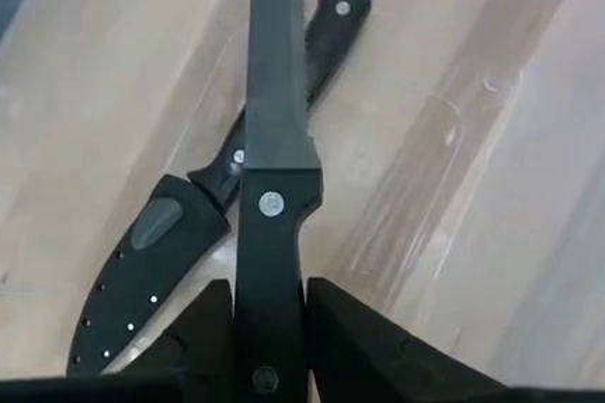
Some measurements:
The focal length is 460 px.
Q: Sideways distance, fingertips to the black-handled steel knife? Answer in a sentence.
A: To line the gripper up with the black-handled steel knife, it needs to move 3.5 centimeters to the left.
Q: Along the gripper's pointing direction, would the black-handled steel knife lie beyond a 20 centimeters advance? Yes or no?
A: No
